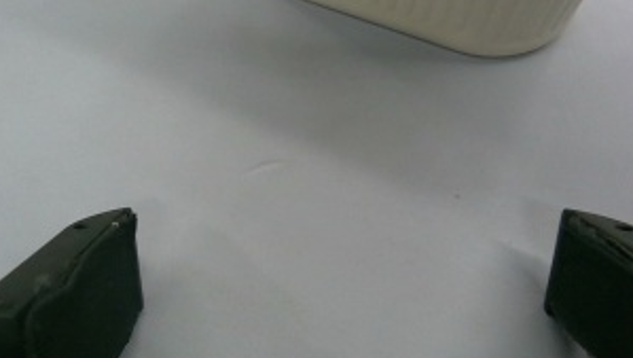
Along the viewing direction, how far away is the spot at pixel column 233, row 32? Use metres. 0.136m
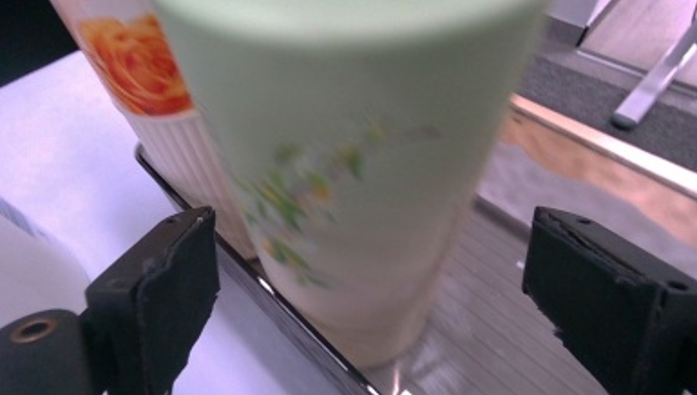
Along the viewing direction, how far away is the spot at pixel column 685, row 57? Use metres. 1.276m
